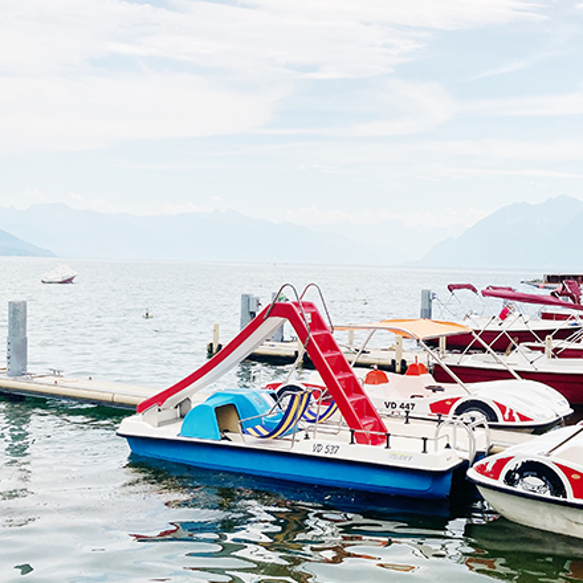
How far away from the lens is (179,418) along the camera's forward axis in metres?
13.5

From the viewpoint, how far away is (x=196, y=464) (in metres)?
12.1

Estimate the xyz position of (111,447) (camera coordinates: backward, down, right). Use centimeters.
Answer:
(-1384, 276, -317)

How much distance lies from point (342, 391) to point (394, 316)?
46.8 m

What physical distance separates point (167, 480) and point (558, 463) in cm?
576

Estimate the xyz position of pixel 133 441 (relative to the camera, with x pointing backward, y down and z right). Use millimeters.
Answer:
(-12648, 2434, -2557)

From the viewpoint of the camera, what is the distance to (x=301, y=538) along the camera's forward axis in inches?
367

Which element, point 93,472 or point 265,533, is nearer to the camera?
point 265,533

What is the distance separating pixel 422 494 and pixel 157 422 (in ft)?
15.4

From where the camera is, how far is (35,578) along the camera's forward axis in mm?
7975

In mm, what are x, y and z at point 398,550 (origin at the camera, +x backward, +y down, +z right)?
(-8960, 3010, 1238)

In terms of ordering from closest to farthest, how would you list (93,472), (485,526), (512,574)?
(512,574) → (485,526) → (93,472)

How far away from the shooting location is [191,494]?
11.1m

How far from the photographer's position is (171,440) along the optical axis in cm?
1210

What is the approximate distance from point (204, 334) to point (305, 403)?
25684 millimetres

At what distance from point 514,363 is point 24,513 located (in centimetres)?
1305

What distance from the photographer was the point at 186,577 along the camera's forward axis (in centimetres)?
806

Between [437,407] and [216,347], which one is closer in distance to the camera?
[437,407]

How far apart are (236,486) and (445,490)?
10.0 feet

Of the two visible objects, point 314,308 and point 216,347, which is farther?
point 216,347

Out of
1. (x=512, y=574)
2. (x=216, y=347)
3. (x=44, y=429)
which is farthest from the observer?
(x=216, y=347)

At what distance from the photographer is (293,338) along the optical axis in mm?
28747

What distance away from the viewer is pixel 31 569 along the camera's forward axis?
27.0 ft
